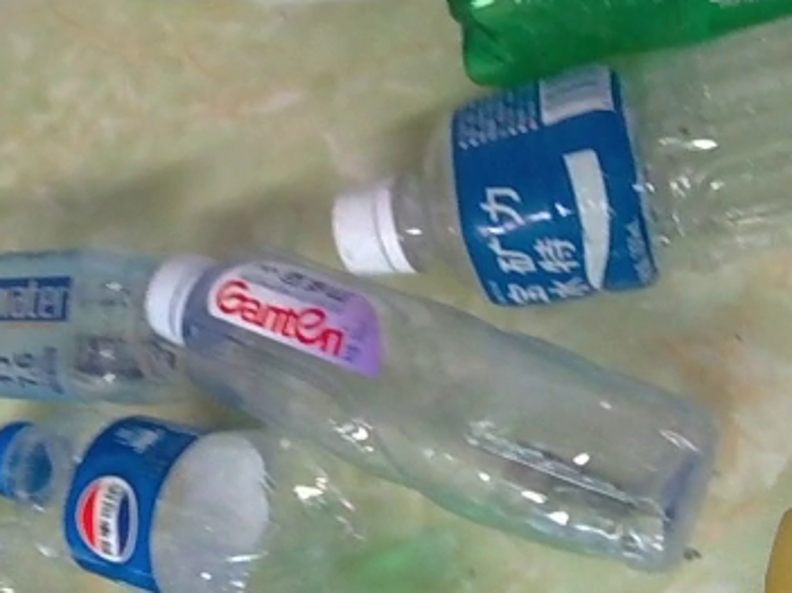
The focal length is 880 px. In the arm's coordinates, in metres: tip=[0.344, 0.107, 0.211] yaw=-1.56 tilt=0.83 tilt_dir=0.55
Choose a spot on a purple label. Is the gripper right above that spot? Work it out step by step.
Purple label: pixel (301, 319)
Spot straight below the gripper: (624, 491)
Offset right in the picture: about -0.086 m
Offset up in the picture: about 0.050 m
Picture right, in the arm's axes = (cos(yaw), sin(yaw)) = (cos(-1.56), sin(-1.56)) = (0.011, -1.000)
Picture up, in the arm's axes = (-sin(yaw), cos(yaw)) = (1.000, 0.011)
Move = offset right * picture right + offset up * picture up = -0.086 * (0.011, -1.000) + 0.050 * (1.000, 0.011) = (0.049, 0.087) m
Target = tip + move = (0.344, 0.107) + (0.049, 0.087) = (0.393, 0.194) m
Distance to move = sqrt(0.049^2 + 0.087^2) = 0.100 m
Lined up (within 0.02 m)? 0.100 >= 0.02, so no
